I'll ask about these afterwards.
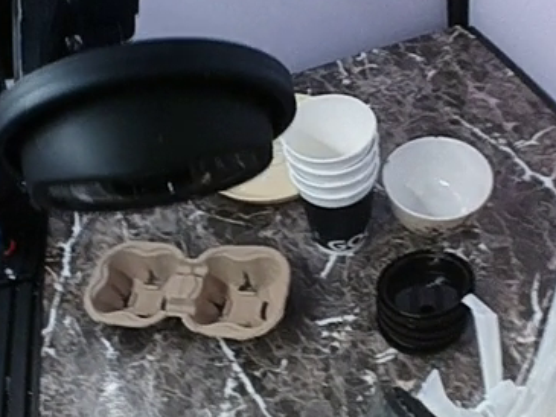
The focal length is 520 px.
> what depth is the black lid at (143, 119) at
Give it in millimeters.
About 109 mm.
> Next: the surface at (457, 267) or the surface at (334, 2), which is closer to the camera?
The surface at (457, 267).
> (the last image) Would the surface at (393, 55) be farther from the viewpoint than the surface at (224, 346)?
Yep.
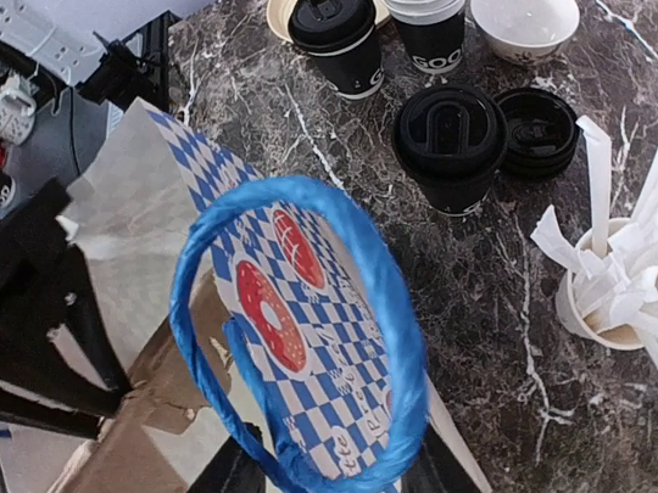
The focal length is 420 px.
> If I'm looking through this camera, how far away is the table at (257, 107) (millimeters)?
About 500 mm.
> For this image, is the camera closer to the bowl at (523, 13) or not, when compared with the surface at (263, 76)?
Yep.
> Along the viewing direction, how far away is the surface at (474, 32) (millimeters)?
About 429 mm.
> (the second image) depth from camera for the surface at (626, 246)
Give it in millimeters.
About 132 mm.
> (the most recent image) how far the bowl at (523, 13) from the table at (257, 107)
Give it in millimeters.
About 342 mm.
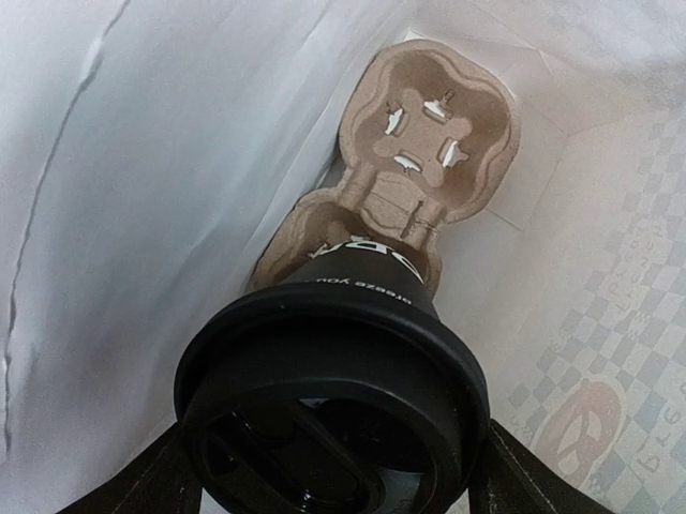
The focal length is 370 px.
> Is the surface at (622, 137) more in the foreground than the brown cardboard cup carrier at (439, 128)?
Yep.
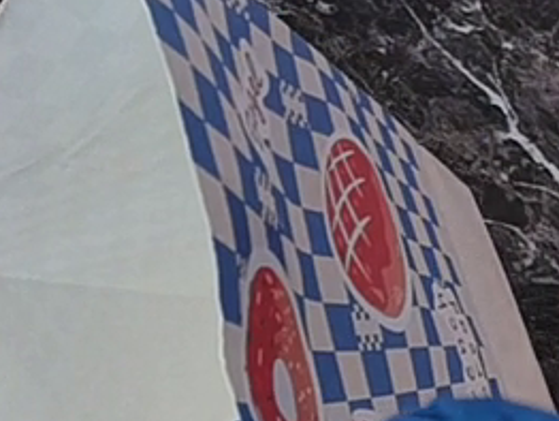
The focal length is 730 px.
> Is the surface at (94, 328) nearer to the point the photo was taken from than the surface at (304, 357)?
Nope.
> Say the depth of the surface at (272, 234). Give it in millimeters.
About 89 mm.
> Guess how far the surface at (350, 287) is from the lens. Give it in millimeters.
About 101 mm.
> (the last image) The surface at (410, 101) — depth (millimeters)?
About 510 mm.
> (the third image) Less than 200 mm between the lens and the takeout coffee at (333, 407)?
Yep.
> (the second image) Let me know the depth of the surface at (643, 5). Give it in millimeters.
About 361 mm.
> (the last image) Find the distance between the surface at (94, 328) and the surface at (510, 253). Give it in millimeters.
About 295 mm.
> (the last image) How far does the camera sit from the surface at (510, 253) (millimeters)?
About 463 mm.
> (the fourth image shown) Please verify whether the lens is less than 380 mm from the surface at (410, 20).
Nope.
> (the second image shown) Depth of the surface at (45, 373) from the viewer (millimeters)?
About 111 mm.
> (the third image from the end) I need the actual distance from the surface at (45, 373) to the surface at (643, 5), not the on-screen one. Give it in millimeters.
About 652 mm.
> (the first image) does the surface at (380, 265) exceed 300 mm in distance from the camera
Yep.
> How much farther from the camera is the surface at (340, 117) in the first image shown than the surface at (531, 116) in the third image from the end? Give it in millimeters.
125 mm.
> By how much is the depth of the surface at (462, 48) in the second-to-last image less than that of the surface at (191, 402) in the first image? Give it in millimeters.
255 mm.
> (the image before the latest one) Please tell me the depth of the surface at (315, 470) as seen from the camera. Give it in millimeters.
About 77 mm.
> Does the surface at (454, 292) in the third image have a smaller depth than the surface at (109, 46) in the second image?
Yep.
